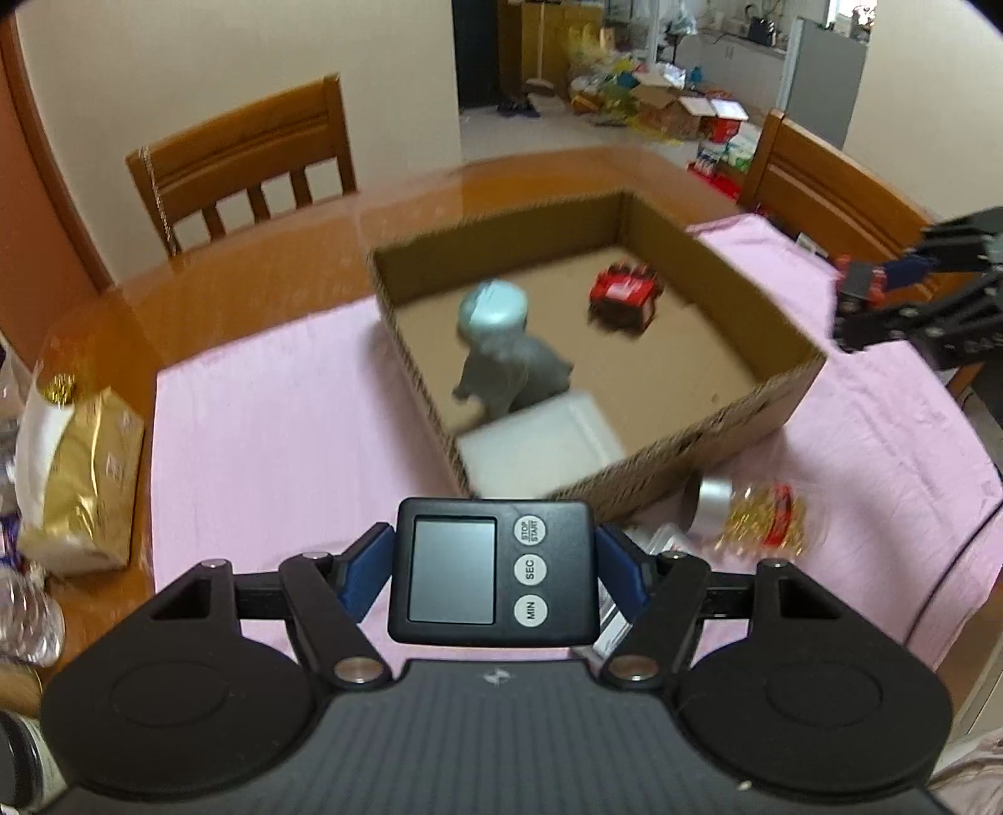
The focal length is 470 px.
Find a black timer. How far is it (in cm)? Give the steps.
Location: (482, 573)
Edge pixels: (393, 571), (596, 576)
Span in pixels = √((596 - 393)² + (576 - 571)²) = 203 px
True span ≈ 5.6 cm
Distance = focal length × true span / span in pixels = 470 × 5.6 / 203 = 13.0 cm
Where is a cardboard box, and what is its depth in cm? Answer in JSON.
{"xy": [719, 372], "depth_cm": 32.5}
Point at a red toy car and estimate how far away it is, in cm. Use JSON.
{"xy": [625, 293], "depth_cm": 33.2}
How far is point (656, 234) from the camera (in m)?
0.378
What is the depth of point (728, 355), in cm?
33.5
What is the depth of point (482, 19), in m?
2.696
